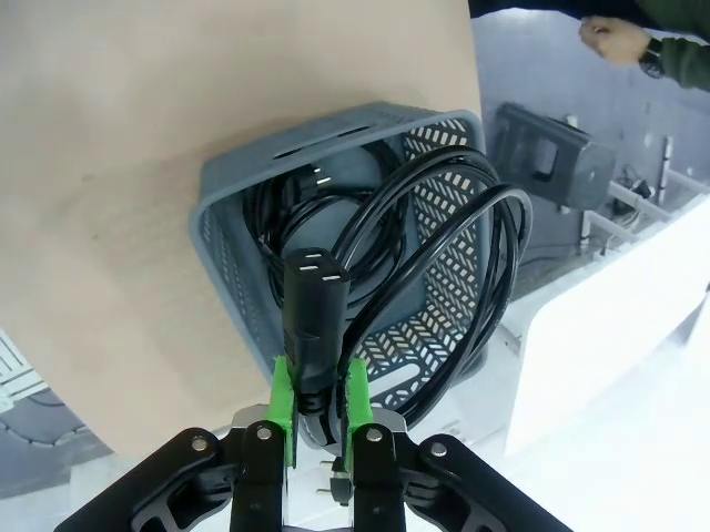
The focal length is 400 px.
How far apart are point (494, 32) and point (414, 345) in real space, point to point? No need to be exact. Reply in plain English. Measured point to point, point (494, 32) and point (414, 345) are 1.35 m apart.
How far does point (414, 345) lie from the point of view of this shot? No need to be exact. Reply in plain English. The image puts point (414, 345) at a depth of 0.49 m.
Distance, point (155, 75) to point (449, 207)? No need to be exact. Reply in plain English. The distance separating point (155, 75) and point (449, 207) is roughly 0.29 m.
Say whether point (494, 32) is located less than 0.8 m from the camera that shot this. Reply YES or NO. NO
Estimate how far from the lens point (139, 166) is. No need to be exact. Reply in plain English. The depth of point (139, 166) is 0.31 m.
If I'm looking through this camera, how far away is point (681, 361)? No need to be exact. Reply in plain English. The image puts point (681, 361) at a depth of 1.37 m.
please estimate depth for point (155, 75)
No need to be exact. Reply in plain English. Measured from the camera, point (155, 75) is 0.28 m away.
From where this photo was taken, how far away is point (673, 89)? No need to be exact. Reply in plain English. The estimated depth of point (673, 89) from the camera is 1.82 m.
